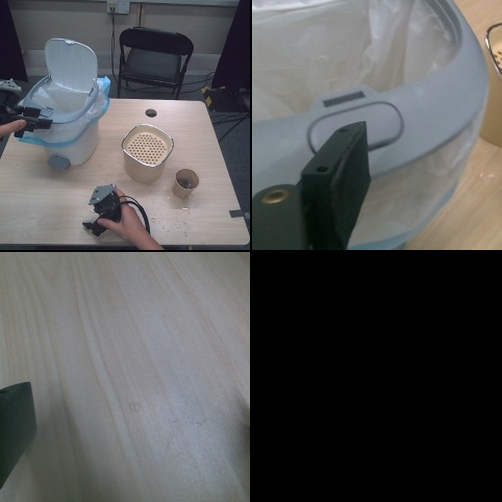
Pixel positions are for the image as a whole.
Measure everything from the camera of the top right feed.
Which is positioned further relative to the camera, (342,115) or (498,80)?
(498,80)

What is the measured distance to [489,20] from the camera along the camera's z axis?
1.849 ft

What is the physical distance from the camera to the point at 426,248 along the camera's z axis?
0.328 meters

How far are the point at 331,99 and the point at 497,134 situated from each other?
1.070 feet

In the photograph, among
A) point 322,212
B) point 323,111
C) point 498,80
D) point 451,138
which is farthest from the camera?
point 498,80

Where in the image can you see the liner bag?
[275, 67]

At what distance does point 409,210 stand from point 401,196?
0.016 m

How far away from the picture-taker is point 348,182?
7.9 cm

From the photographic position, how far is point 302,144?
0.121 meters

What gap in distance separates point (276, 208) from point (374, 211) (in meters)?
0.098

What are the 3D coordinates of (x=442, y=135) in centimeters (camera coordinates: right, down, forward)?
(3.2, 0.5, 13.0)

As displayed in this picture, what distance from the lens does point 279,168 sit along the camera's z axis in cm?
11.9

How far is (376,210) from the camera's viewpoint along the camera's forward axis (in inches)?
6.16

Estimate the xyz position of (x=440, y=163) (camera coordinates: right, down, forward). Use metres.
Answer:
(0.033, 0.020, 0.140)

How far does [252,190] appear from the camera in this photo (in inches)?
4.55

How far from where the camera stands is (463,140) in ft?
0.456

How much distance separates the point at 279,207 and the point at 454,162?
101 millimetres

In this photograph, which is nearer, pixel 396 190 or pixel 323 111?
pixel 323 111
